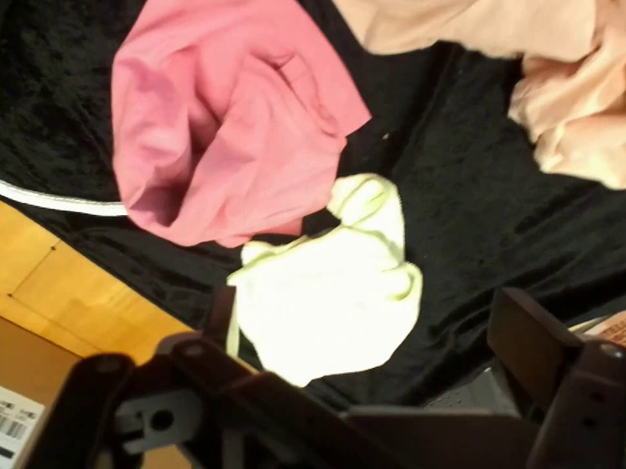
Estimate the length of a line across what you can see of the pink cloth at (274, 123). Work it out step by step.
True size ≈ 19.9 cm
Endpoints: (113, 123), (364, 123)
Size in pixels = 364 − 113 = 251 px
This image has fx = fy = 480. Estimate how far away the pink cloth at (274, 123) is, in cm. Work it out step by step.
Distance = focal length × true size / size in pixels = 480 × 19.9 / 251 = 38.1 cm
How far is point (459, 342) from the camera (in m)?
0.532
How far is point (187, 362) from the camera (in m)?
0.110
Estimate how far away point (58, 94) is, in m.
0.412
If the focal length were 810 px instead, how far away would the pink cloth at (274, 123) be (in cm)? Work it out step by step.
Distance = focal length × true size / size in pixels = 810 × 19.9 / 251 = 64.2 cm
